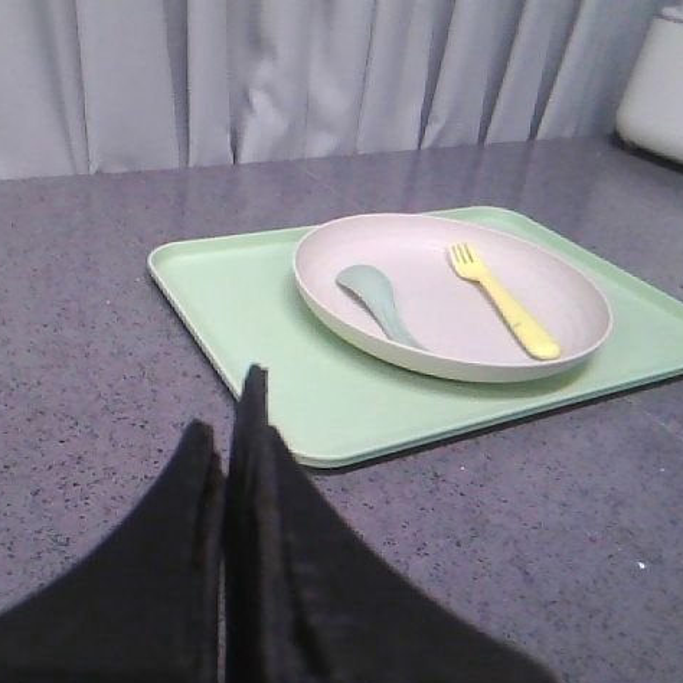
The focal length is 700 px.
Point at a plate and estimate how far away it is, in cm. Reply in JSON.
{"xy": [447, 310], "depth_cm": 52.9}
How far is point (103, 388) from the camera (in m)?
0.426
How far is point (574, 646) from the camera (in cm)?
30.0
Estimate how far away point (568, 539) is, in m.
0.351
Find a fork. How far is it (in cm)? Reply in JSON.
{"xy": [470, 267], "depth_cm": 58.1}
